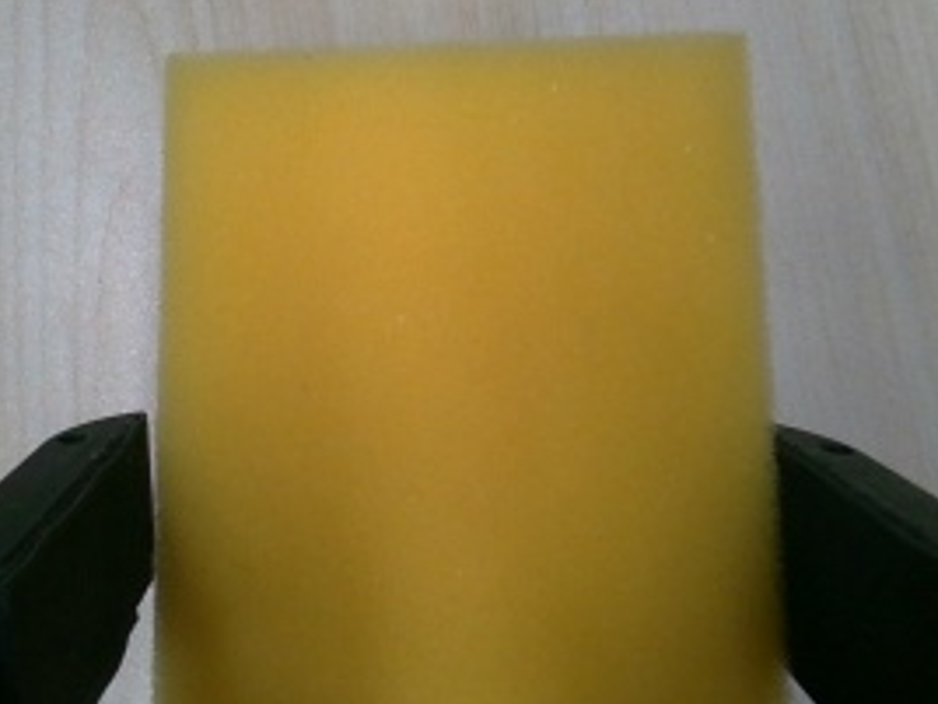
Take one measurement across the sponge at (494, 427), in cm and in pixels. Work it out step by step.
Real size: about 6.1 cm
Opposite edges: (162, 427), (768, 427)
Size in the image = 768 - 162 = 606 px
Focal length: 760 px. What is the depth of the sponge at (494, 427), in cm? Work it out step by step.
Depth = focal length * real size / size in the image = 760 * 6.1 / 606 = 7.7 cm
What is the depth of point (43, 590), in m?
0.067
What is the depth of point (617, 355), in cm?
7.4
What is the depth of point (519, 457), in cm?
7.3
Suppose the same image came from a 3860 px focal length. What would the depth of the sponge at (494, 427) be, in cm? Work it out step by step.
Depth = focal length * real size / size in the image = 3860 * 6.1 / 606 = 38.9 cm
